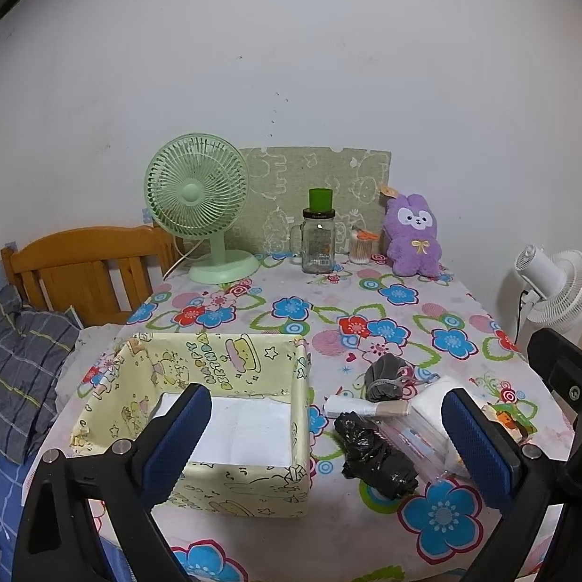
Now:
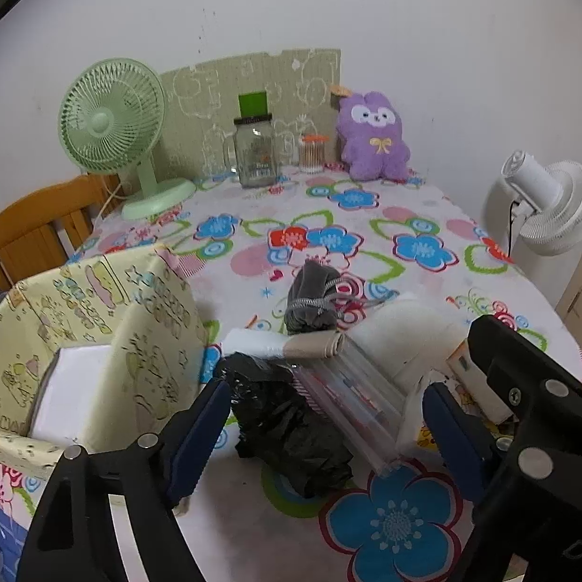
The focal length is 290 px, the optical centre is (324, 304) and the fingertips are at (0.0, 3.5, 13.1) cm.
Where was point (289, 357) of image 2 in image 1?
[378, 416]
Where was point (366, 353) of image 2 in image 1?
[421, 414]
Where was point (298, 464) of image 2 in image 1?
[391, 477]
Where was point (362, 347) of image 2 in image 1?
[419, 410]
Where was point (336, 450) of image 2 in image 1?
[411, 469]
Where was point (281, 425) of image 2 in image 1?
[379, 455]
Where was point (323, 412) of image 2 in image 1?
[399, 448]
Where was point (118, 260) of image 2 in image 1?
[260, 340]
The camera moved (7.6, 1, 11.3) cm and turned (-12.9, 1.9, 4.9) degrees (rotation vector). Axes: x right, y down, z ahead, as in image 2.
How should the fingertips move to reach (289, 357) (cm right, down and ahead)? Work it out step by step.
Same point in image 1: (378, 416)
Lens distortion: too large to triangulate
Depth ≈ 18.7 cm
Right of the camera = (x − centre x) × depth / focal length = (289 − 324) × 18.7 / 290 = -2.3 cm
Down from the camera = (y − centre y) × depth / focal length = (357 − 304) × 18.7 / 290 = 3.4 cm
Offset = (right, down, depth) − fingertips = (-2.3, 3.4, 18.7) − (0.0, 3.5, 13.1) = (-2.3, -0.1, 5.6) cm
Between the fingers? no
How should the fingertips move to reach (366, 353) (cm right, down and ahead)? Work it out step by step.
Same point in image 1: (421, 414)
Lens distortion: too large to triangulate
Depth ≈ 20.7 cm
Right of the camera = (x − centre x) × depth / focal length = (366 − 324) × 20.7 / 290 = 3.0 cm
Down from the camera = (y − centre y) × depth / focal length = (353 − 304) × 20.7 / 290 = 3.5 cm
Offset = (right, down, depth) − fingertips = (3.0, 3.5, 20.7) − (0.0, 3.5, 13.1) = (3.0, 0.0, 7.6) cm
Between the fingers? no
